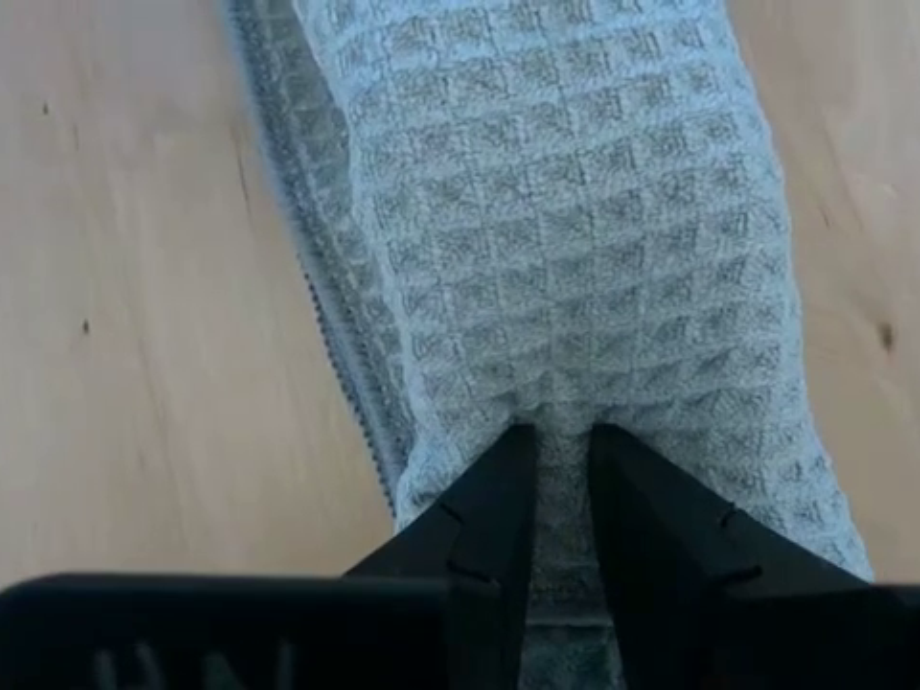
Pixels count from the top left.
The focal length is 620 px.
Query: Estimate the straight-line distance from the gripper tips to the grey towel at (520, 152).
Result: 52 millimeters
